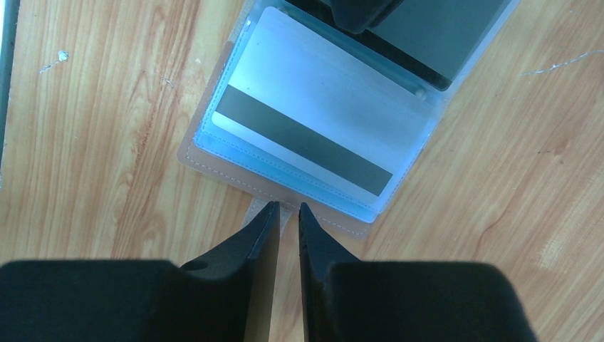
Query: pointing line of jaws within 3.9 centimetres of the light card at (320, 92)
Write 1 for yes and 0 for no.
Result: 0
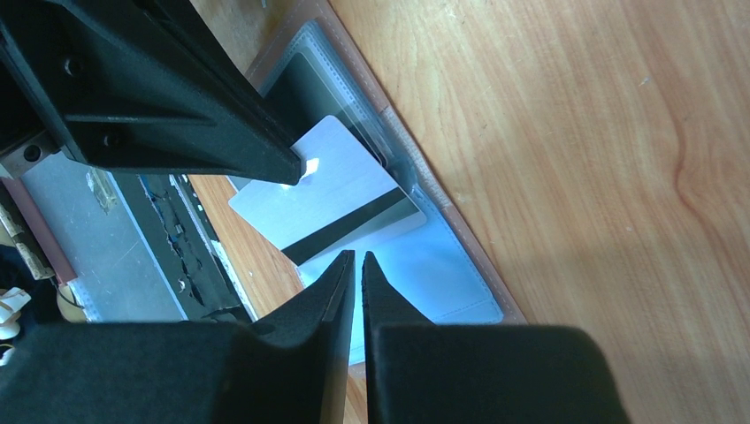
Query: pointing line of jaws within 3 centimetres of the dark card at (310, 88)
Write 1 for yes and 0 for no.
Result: 0
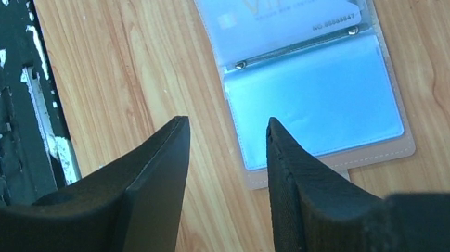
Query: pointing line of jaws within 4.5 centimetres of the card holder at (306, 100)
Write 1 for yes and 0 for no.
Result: 0
